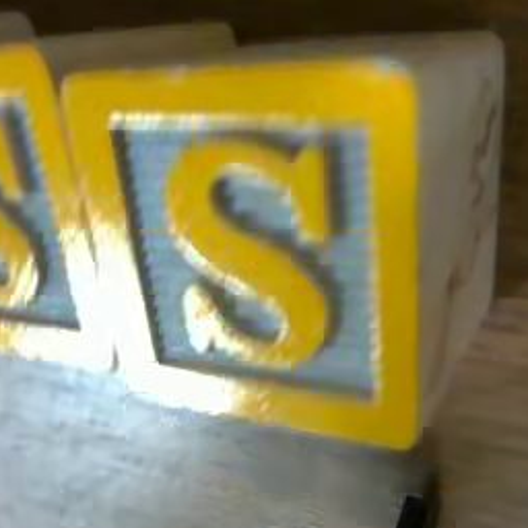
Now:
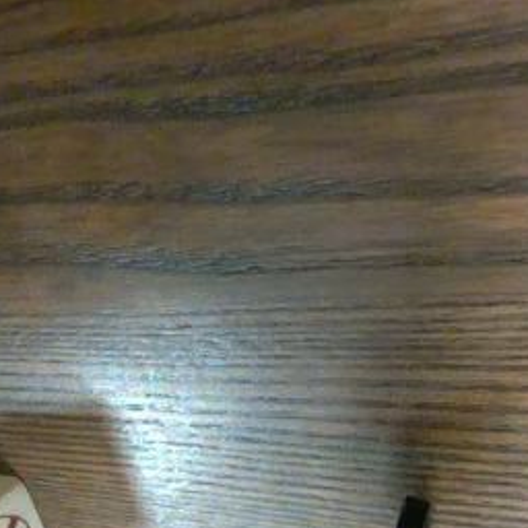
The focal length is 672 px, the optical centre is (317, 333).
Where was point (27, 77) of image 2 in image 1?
out of view
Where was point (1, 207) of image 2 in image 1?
out of view
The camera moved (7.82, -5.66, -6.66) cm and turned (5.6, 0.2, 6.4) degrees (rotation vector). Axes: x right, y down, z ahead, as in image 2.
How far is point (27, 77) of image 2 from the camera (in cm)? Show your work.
In image 1: out of view, so can't triangulate
Depth ≈ 9.8 cm
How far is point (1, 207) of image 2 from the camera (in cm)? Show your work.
In image 1: out of view, so can't triangulate
Depth ≈ 11.0 cm
